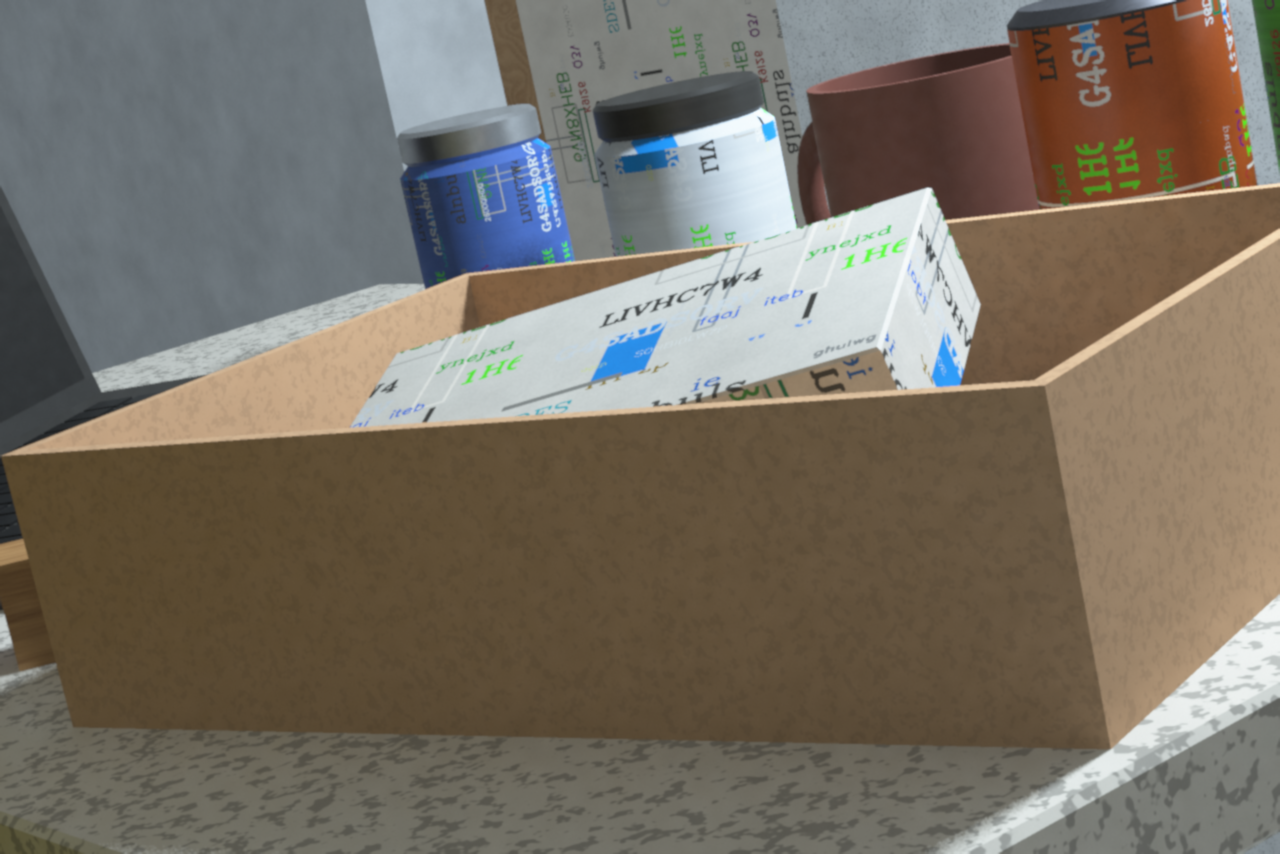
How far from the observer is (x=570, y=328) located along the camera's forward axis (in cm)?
69.2

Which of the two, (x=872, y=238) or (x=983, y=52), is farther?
(x=983, y=52)

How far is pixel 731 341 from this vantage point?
638 mm

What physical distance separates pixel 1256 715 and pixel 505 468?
0.563 ft

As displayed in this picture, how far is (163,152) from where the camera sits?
216.4cm

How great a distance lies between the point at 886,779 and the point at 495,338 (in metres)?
0.218

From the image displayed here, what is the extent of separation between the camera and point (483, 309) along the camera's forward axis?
83.6 centimetres

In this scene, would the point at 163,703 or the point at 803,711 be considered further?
the point at 163,703

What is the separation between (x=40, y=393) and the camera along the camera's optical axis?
1144 millimetres

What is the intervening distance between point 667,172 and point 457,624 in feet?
1.549

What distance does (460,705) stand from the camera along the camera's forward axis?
61.9cm

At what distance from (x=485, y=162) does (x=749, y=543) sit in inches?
24.31

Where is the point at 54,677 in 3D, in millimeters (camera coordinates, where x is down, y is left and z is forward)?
(71, 167, 755)

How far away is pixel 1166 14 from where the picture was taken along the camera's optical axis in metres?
0.772

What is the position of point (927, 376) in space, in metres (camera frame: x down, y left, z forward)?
(-0.012, -0.068, 0.626)

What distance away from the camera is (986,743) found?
0.540 meters

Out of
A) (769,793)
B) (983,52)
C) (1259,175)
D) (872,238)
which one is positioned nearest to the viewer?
(769,793)
